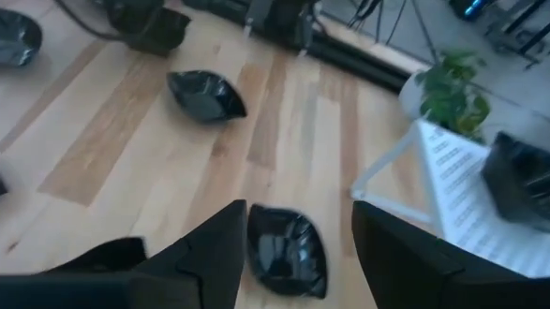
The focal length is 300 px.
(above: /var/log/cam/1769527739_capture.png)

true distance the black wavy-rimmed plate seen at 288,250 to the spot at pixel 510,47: 473.4 cm
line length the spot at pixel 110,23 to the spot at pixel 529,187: 51.5 cm
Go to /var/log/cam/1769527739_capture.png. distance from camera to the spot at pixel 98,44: 39.7 cm
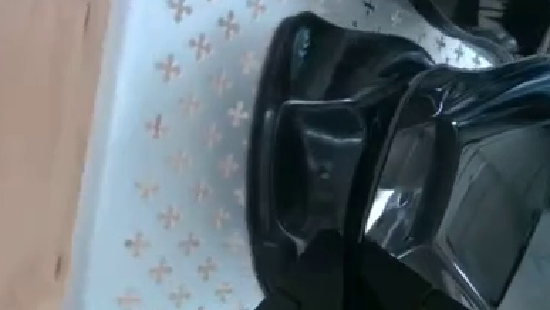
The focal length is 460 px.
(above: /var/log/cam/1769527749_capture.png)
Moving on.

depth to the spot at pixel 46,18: 22.9 cm
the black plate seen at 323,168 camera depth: 11.0 cm
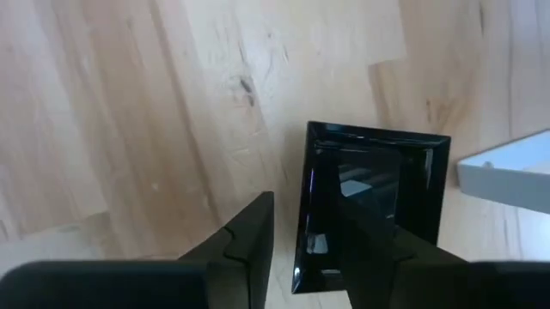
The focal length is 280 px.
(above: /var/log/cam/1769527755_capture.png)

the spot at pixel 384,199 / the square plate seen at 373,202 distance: 0.5 cm
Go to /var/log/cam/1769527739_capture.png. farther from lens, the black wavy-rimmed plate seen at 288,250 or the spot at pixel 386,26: The spot at pixel 386,26
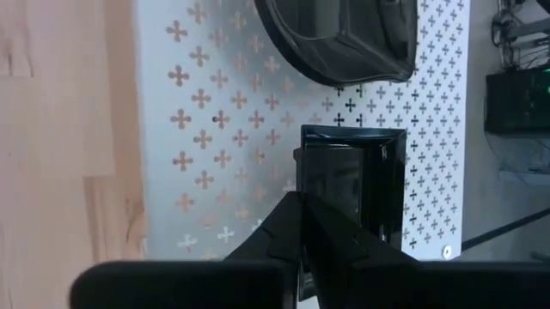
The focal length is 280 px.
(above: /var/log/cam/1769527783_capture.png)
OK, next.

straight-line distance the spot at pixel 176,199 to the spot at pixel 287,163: 5.1 cm
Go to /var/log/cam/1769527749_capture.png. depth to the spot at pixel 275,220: 11.6 cm
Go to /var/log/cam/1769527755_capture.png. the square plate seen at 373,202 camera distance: 10.6 cm
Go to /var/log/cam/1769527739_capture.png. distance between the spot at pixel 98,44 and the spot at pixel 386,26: 315.3 cm
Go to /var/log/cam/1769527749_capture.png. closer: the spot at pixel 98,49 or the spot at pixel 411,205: The spot at pixel 411,205
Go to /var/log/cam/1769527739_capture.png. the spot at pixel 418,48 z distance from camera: 300.3 cm
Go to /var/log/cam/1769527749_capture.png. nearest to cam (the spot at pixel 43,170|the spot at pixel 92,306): The spot at pixel 92,306
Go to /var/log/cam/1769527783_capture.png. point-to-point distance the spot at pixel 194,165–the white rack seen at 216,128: 1.7 cm
